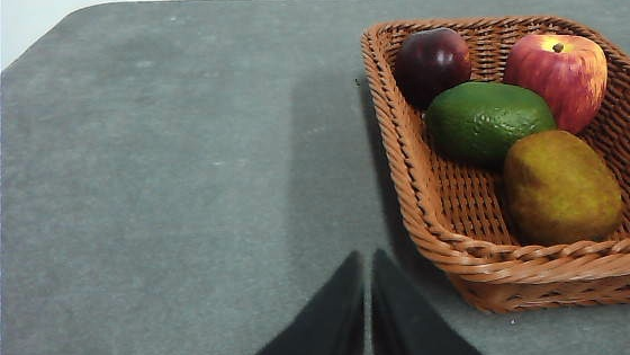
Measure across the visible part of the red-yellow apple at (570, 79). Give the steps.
True size ~ 7.0 cm
Edges: (522, 38), (600, 105)
Apparent size = sqrt((600 - 522)**2 + (105 - 38)**2) = 103 px
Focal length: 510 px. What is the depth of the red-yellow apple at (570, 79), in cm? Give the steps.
Distance = focal length * true size / apparent size = 510 * 7.0 / 103 = 34.7 cm
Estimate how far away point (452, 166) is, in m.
0.347
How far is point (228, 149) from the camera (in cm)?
38.1
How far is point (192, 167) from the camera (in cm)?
36.2
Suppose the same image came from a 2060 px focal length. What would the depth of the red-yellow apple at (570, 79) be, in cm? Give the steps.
Distance = focal length * true size / apparent size = 2060 * 7.0 / 103 = 140.0 cm
